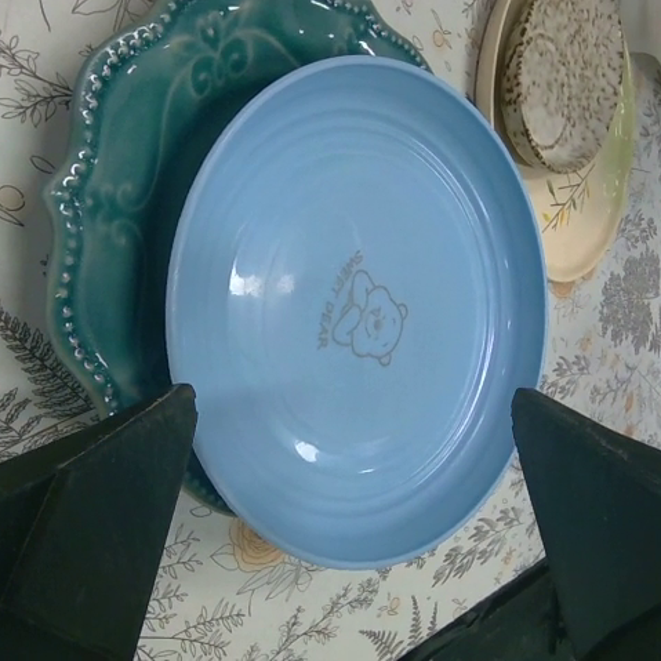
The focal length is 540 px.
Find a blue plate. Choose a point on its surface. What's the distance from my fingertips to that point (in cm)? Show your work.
Where the fingertips would meet: at (352, 400), depth ≈ 14.9 cm
Blue plate: at (358, 291), depth ≈ 22.9 cm
Ahead = object depth − fingertip depth = 22.9 − 14.9 = 8.0 cm
Right of the fingertips ≈ 0.2 cm
Down from the fingertips ≈ -3.6 cm
Total distance = √(ahead² + right² + down²) = √(8.0² + 0.2² + (-3.6)²) = 8.8 cm
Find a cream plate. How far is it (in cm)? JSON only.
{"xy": [578, 206], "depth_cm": 39.1}
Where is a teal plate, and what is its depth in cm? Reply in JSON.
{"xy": [158, 91], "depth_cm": 16.1}
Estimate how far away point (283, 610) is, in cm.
24.9
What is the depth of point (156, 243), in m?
0.173
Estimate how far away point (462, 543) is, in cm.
35.1
